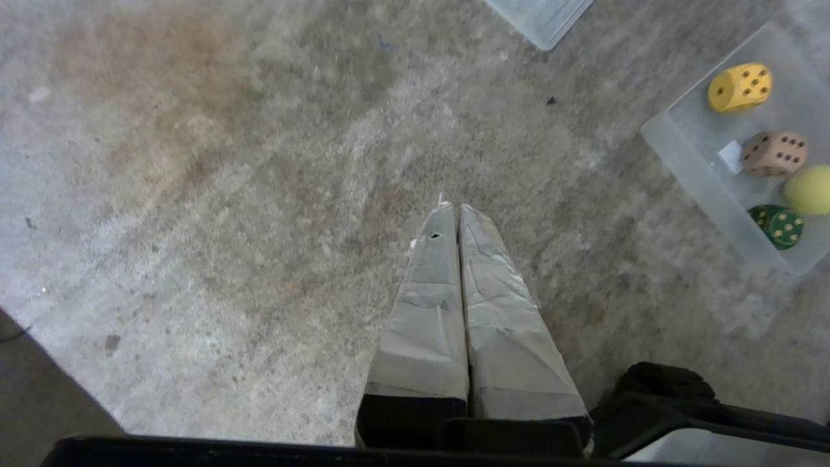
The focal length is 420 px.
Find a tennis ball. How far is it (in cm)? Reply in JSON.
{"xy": [808, 190], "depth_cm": 54.5}
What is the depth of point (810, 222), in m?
0.560
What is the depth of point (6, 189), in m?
0.559
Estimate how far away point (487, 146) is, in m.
0.579
